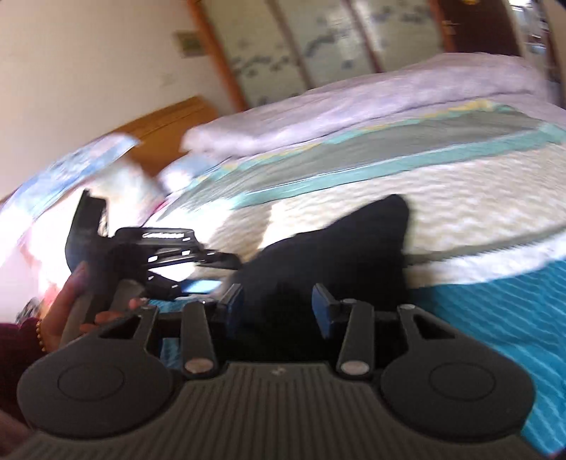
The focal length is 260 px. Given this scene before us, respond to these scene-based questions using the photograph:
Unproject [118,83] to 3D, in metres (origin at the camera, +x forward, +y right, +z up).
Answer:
(1.303, -1.045, 0.950)

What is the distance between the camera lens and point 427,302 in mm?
228

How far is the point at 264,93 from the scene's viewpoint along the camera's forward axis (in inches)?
89.81

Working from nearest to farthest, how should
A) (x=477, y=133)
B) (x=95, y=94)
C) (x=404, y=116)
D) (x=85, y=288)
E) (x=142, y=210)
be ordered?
(x=85, y=288)
(x=477, y=133)
(x=404, y=116)
(x=142, y=210)
(x=95, y=94)

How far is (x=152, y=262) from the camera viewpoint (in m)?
0.232

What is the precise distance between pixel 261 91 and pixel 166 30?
109.0 cm

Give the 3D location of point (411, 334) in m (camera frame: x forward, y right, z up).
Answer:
(0.066, 0.039, -0.031)

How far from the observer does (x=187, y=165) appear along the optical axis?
3.942 ft

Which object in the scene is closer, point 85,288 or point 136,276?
point 85,288

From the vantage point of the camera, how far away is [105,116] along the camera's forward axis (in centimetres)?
124.2

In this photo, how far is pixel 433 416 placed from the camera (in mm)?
36

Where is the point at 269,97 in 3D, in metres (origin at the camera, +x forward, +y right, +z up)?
(2.297, -0.082, 1.241)

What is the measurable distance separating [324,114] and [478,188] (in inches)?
32.68

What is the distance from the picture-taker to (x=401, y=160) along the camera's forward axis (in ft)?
1.751

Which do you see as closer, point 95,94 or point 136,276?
point 136,276

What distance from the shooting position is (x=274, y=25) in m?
1.842

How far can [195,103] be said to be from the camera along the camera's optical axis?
1832 mm

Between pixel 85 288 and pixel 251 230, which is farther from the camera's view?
pixel 251 230

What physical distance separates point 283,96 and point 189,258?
2.370m

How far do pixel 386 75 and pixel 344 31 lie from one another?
1.122 m

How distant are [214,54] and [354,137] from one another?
2.081m

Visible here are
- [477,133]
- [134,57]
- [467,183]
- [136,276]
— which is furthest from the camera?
[134,57]

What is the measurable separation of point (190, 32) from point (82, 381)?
2.755 m
